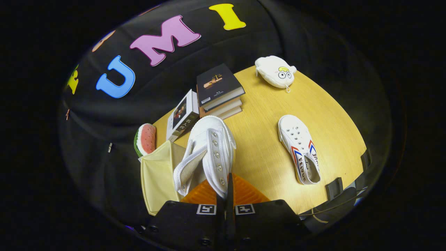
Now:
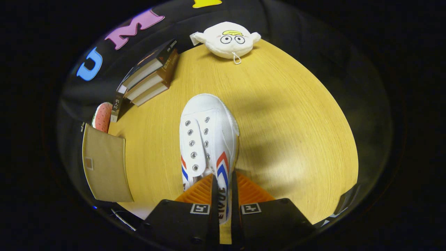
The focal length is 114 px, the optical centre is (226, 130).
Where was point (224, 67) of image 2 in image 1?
[280, 94]
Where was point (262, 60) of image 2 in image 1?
[300, 88]
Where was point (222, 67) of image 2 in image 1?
[278, 94]
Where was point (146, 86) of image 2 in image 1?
[225, 109]
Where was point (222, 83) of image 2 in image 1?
[287, 106]
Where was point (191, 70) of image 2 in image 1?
[254, 96]
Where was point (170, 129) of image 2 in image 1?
[264, 138]
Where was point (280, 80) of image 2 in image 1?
[316, 102]
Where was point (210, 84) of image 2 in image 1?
[279, 107]
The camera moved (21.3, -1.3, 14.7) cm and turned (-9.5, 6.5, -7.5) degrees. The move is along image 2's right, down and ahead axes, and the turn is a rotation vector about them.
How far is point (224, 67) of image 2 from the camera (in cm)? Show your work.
Match in image 1: (280, 94)
Lens distortion: too large to triangulate
Estimated depth ≈ 26.5 cm
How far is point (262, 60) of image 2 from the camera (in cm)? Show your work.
Match in image 1: (300, 88)
Lens distortion: too large to triangulate
Estimated depth ≈ 23.6 cm
